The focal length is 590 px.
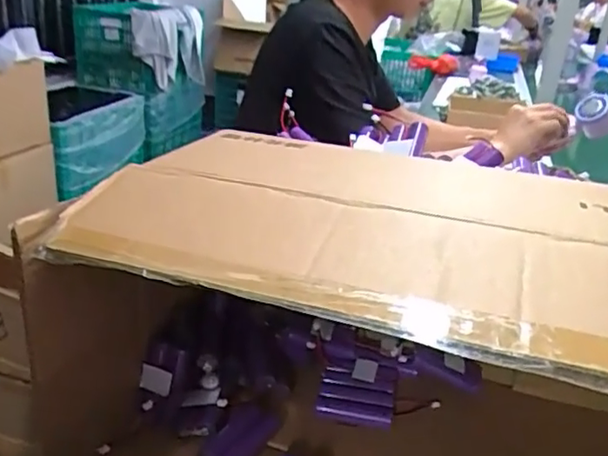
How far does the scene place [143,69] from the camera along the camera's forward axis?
263.1cm

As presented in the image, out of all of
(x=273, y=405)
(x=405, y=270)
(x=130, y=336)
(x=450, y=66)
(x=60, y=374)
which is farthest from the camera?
(x=450, y=66)

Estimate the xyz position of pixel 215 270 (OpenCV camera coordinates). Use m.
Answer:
(-0.048, 0.023, 0.315)

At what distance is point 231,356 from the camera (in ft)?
1.775

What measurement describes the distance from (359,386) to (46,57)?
1910 millimetres

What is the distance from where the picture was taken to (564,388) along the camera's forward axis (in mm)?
551

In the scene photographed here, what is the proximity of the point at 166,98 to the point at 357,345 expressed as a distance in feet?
8.198

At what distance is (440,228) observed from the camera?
352 mm

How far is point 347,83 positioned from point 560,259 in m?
0.666

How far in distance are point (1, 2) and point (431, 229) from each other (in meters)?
2.537

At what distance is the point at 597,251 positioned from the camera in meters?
0.334

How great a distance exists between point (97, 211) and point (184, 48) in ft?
7.653

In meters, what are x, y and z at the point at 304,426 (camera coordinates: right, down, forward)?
(0.000, 0.165, 0.486)

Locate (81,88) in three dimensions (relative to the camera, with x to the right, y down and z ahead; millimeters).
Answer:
(-1031, -646, 2717)

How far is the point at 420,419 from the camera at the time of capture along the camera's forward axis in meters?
0.507

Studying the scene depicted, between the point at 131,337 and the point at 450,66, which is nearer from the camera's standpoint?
the point at 131,337

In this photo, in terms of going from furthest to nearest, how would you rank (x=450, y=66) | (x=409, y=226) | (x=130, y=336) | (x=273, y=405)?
(x=450, y=66) > (x=273, y=405) > (x=130, y=336) > (x=409, y=226)

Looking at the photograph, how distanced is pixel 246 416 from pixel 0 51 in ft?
5.932

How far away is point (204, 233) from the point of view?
1.132ft

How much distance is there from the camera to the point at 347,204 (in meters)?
0.376

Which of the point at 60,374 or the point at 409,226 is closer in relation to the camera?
the point at 409,226

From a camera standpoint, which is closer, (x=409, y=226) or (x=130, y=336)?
(x=409, y=226)

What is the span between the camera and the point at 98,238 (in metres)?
0.341
